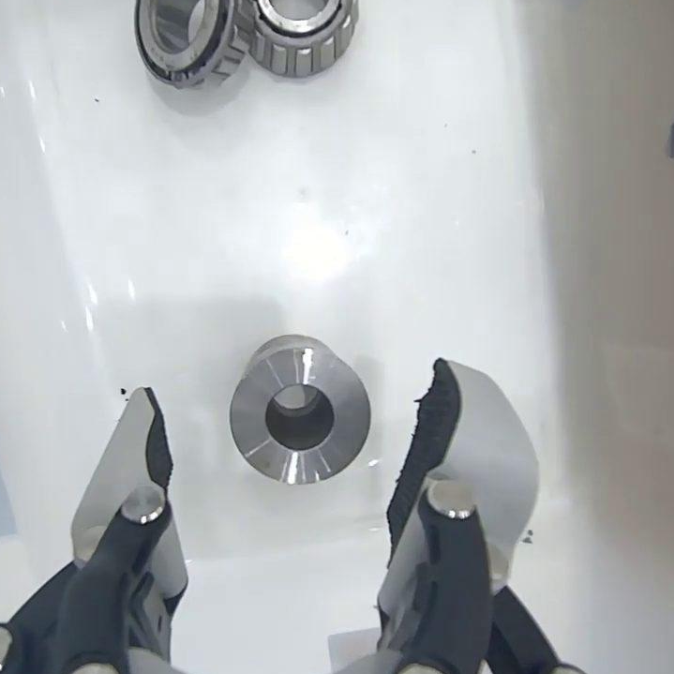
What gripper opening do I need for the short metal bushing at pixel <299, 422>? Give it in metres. approximately 0.038 metres
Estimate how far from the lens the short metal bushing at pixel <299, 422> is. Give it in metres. approximately 0.122 metres
